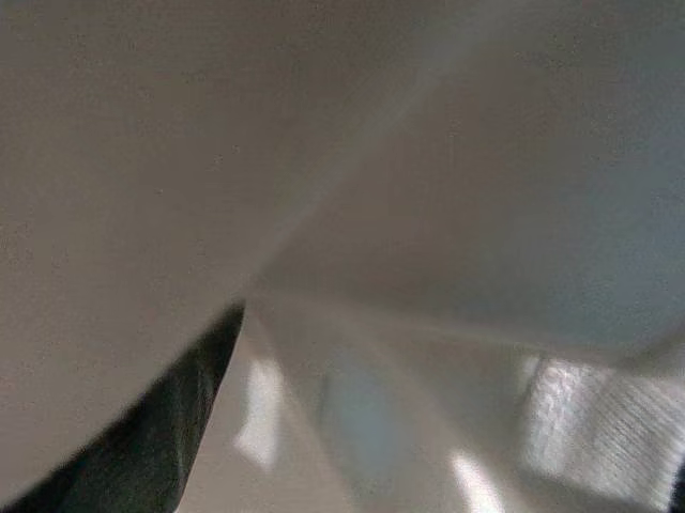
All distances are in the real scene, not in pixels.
Q: Can you measure the spot at pixel <154, 429> to the spot at pixel <119, 450>?
A: 0.005m.
Q: Estimate the camera's range to the spot at pixel <119, 450>.
A: 0.057m.
Q: Tell me if the spot at pixel <141, 440> is nearer to the camera than 0.03m.
A: No.
Q: So how far away from us is the spot at pixel <154, 429> in this picture?
A: 0.061m.
